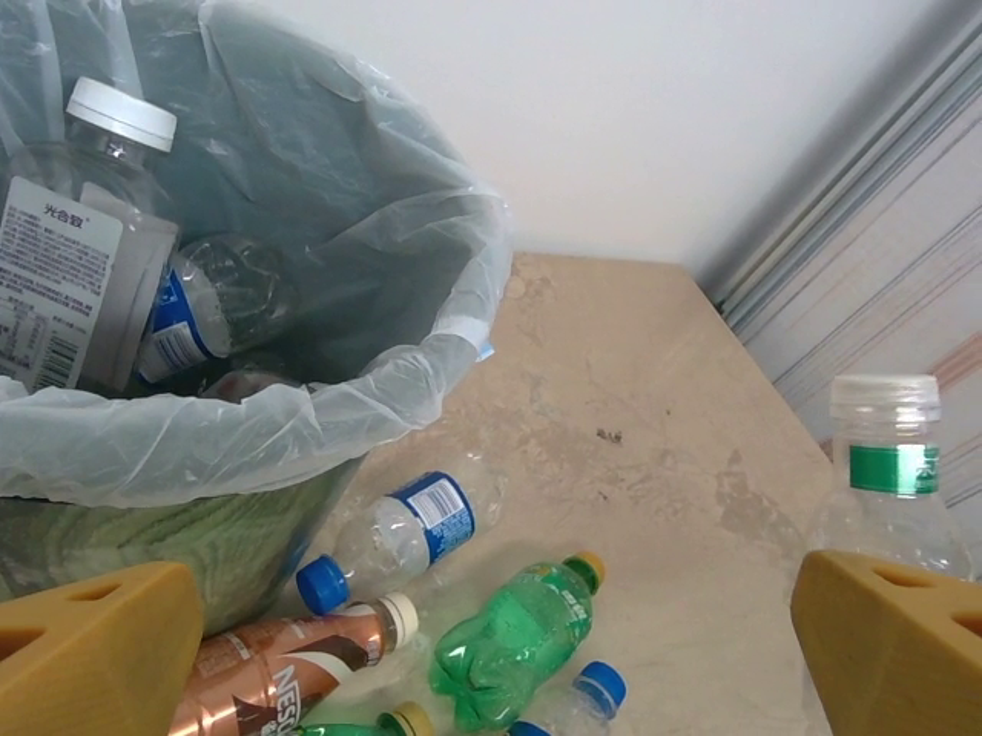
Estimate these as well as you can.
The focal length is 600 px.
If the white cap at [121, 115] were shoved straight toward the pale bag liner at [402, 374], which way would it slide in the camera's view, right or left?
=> Right
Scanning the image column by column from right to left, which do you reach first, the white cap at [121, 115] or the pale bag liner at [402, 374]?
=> The pale bag liner
